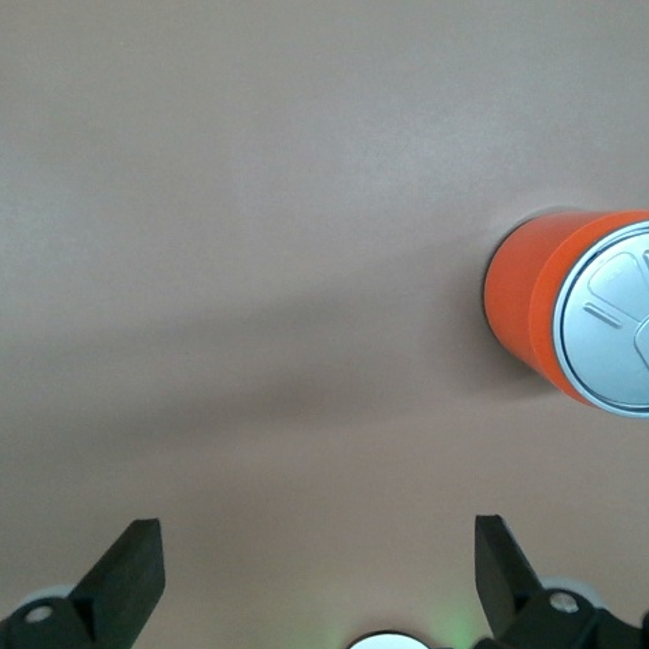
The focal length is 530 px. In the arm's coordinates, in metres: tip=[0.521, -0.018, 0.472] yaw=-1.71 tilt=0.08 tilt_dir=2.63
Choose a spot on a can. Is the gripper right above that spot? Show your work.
Can: at (627, 305)
Where the gripper would land: (353, 305)
Error right in the picture ≈ 0.226 m
Error up in the picture ≈ 0.027 m
Picture right, in the arm's axes = (cos(yaw), sin(yaw)) = (cos(-1.71), sin(-1.71)) = (-0.139, -0.990)
Picture up, in the arm's axes = (-sin(yaw), cos(yaw)) = (0.990, -0.139)
Move = error right × picture right + error up × picture up = 0.226 × (-0.139, -0.990) + 0.027 × (0.990, -0.139) = (-0.005, -0.227) m
Target = tip + move = (0.521, -0.018) + (-0.005, -0.227) = (0.516, -0.245) m
Length of the move = √((-0.005)² + (-0.227)²) = 0.227 m
Lined up (within 0.02 m)? 0.227 ≥ 0.02, so no
